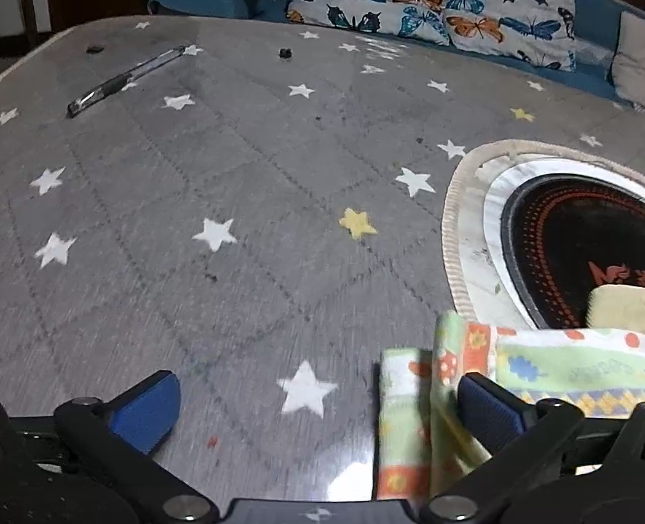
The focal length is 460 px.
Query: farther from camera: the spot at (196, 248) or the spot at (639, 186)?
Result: the spot at (639, 186)
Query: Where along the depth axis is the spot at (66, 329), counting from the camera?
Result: 18.0 centimetres
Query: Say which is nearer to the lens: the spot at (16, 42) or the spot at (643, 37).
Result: the spot at (643, 37)
